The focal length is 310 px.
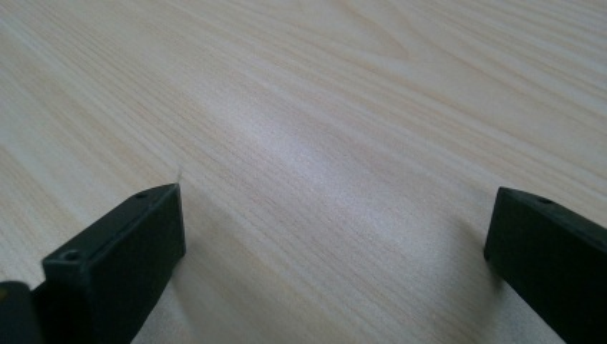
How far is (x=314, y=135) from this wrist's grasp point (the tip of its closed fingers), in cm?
2.2

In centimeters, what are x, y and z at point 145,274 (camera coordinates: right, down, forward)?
(-3.4, 2.2, 6.6)

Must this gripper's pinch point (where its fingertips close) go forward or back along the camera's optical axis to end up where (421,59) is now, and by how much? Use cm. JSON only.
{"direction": "forward", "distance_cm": 2.3}

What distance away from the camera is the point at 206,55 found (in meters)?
0.137

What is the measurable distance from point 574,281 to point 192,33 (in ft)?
0.517

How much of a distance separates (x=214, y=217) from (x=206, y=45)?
0.081 metres

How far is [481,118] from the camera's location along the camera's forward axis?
0.121 m

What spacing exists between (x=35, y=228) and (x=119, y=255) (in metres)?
0.071

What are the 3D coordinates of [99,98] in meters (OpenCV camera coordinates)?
(-0.083, -0.030, 0.126)

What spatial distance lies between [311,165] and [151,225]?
0.059 m

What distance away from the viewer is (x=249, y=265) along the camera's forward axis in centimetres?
9.7

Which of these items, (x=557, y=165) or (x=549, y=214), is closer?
(x=549, y=214)

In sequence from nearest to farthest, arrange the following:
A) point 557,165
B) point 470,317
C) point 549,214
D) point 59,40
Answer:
point 549,214
point 470,317
point 557,165
point 59,40

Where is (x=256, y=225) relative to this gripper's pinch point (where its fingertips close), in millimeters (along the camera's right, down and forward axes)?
(-24, 11, -10)

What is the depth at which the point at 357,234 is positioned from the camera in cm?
10.1

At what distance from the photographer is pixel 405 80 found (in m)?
0.130

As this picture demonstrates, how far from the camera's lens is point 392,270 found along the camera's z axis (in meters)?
0.096

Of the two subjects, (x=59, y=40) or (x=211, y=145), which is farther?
(x=59, y=40)

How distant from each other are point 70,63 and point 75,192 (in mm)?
65

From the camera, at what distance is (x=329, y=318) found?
9.0 centimetres

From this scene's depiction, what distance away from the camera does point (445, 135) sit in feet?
0.386

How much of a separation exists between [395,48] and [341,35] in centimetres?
2.5

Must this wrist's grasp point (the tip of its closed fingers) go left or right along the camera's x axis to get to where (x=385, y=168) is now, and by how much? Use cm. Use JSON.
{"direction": "right", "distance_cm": 2.1}

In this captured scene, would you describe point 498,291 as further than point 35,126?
No

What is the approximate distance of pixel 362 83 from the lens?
0.423ft

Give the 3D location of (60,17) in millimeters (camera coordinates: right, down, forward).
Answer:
(-117, -74, 149)

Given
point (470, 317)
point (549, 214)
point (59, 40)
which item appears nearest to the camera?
point (549, 214)
